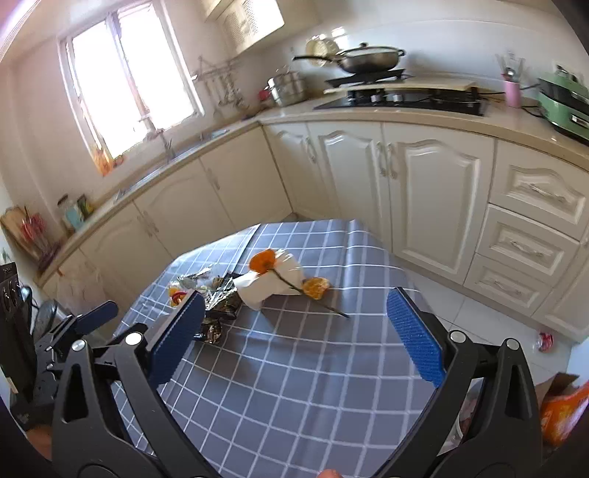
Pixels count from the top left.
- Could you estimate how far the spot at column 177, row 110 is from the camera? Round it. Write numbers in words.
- One hundred forty-seven centimetres.
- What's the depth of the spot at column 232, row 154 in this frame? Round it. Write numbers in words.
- One hundred twenty-three centimetres.
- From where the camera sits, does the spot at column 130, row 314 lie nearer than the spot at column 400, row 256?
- Yes.
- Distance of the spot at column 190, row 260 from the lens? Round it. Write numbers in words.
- Forty-five centimetres.
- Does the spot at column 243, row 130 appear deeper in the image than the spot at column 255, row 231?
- Yes.
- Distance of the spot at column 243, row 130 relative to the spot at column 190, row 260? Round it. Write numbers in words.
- One hundred centimetres.
